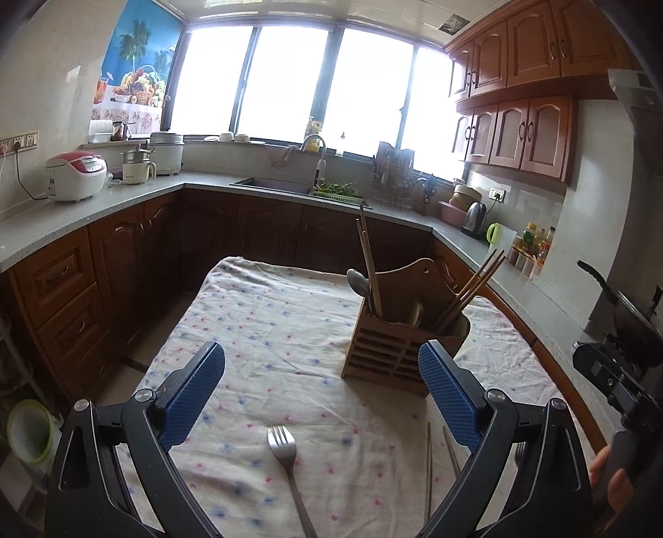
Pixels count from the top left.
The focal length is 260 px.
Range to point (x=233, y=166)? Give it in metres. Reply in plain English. The distance between the lens and point (x=233, y=166) is 1.72 metres.
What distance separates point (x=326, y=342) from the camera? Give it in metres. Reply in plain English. From where the picture was taken, point (x=326, y=342) is about 0.41 metres away.
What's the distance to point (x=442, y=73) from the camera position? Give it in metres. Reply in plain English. The distance from the camera to point (x=442, y=73) is 1.48 metres.
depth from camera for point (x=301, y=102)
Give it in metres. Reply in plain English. The z-distance from the camera to point (x=301, y=102) is 1.69 metres.
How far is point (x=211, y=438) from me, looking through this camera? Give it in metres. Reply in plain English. The camera sees point (x=211, y=438) at a depth of 0.22 metres.
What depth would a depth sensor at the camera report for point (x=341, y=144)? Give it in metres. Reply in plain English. Point (x=341, y=144) is at a depth of 1.73 metres.
